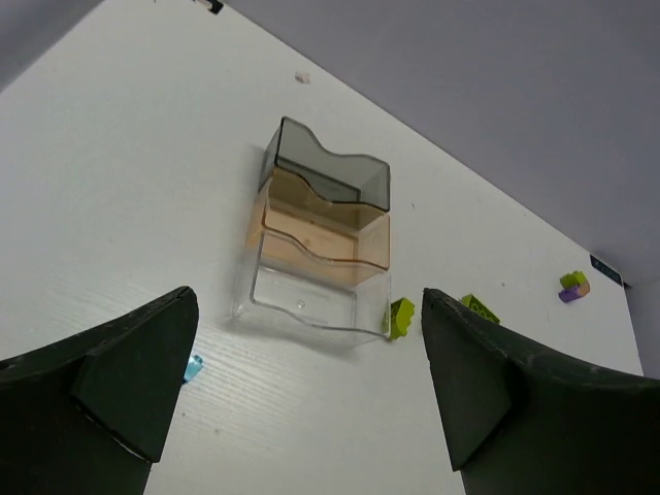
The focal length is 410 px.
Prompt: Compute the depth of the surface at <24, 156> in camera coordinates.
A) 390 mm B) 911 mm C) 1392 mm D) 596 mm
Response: A

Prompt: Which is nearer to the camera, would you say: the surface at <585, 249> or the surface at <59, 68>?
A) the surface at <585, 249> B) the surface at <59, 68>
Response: B

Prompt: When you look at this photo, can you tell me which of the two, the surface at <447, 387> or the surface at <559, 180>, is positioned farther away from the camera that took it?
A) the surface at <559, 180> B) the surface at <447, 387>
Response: A

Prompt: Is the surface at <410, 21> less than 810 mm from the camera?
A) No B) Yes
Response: B

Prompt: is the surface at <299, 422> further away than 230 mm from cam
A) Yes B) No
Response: A

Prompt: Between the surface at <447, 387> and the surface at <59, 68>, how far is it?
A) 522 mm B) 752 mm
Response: A

